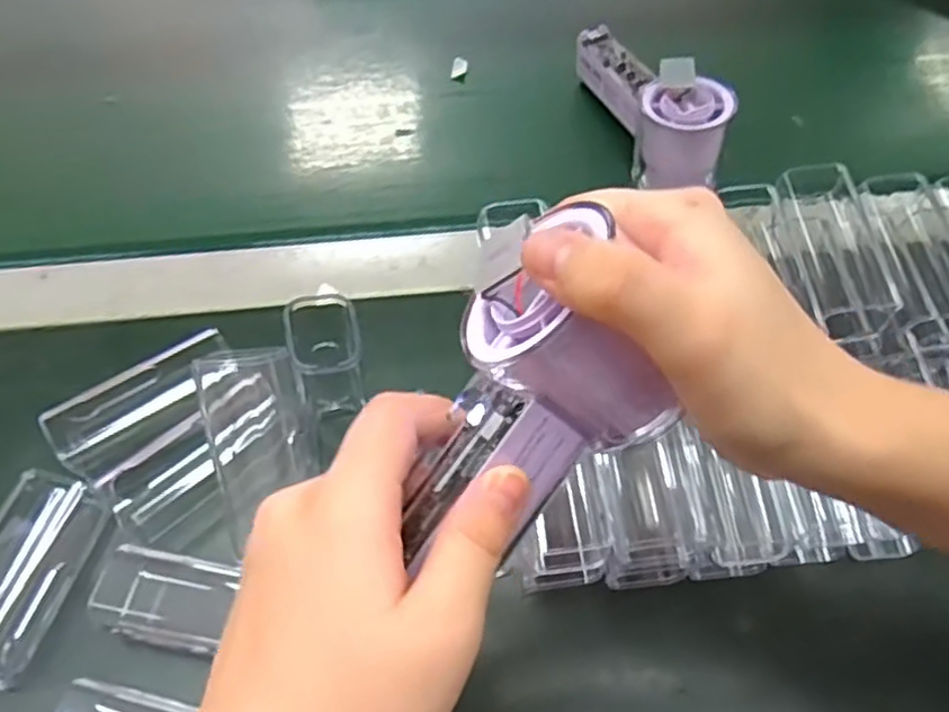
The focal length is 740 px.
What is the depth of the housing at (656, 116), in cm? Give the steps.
Edges: (582, 31), (714, 187)
Physical size ≈ 13.5 cm
Size in pixels = √((714 − 582)² + (187 − 31)²) = 204 px
Depth = focal length × physical size / size in pixels = 740 × 13.5 / 204 = 49.0 cm
